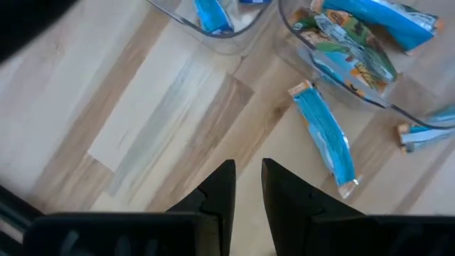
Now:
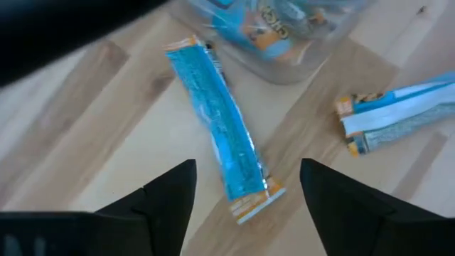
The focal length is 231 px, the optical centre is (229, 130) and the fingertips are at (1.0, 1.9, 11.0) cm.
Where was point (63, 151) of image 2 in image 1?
[216, 159]
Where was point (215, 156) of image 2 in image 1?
[328, 163]
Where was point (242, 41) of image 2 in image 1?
[343, 86]
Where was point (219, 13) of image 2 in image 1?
[327, 64]
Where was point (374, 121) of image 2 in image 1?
[420, 137]
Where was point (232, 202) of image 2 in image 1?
[339, 186]
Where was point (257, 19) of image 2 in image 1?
[358, 76]
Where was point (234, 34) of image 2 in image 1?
[337, 80]
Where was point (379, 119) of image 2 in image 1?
[423, 136]
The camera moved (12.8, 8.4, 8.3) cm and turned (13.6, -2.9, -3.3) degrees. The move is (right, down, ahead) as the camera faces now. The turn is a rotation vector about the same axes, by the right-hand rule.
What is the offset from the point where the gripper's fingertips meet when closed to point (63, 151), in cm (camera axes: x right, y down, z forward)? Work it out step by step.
Match in image 1: (216, 159)
Lens distortion: small
Corrected for the turn = (216, 159) rotated by (-13.6, 2.9, 3.3) degrees = (224, 217)
Disparity in x = 224 − 63 = 161 px
Pixels from centre = 224 − 229 = -5 px
Depth = (focal length × move right − pixels from centre × move ahead) ÷ disparity = (231 × 12.8 − (-5) × 8.3) ÷ 161 = (2956.8 − (-41.5)) ÷ 161 = 2998.3 ÷ 161 = 18.6 cm
Right of the camera ≈ -13.5 cm
Down from the camera ≈ 1.8 cm
Offset = (right, down, depth) − fingertips = (-13.5, 1.8, 18.6) − (1.0, 1.9, 11.0) = (-14.5, -0.1, 7.6) cm
Between the fingers? no
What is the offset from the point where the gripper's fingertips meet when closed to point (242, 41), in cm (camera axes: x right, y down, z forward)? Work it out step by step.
Match in image 1: (343, 86)
Lens distortion: small
Corrected for the turn = (343, 86) rotated by (-13.6, 2.9, 3.3) degrees = (357, 148)
Disparity in x = 357 − 242 = 115 px
Pixels from centre = 357 − 229 = 128 px
Depth = (focal length × move right − pixels from centre × move ahead) ÷ disparity = (231 × 12.8 − 128 × 8.3) ÷ 115 = (2956.8 − 1062.4) ÷ 115 = 1894.4 ÷ 115 = 16.5 cm
Right of the camera = (x − centre x) × depth ÷ focal length = (242 − 229) × 16.5 ÷ 231 = 0.9 cm
Down from the camera = (y − centre y) × depth ÷ focal length = (41 − 130) × 16.5 ÷ 231 = -6.4 cm
Offset = (right, down, depth) − fingertips = (0.9, -6.4, 16.5) − (1.0, 1.9, 11.0) = (-0.1, -8.3, 5.5) cm
Between the fingers? no
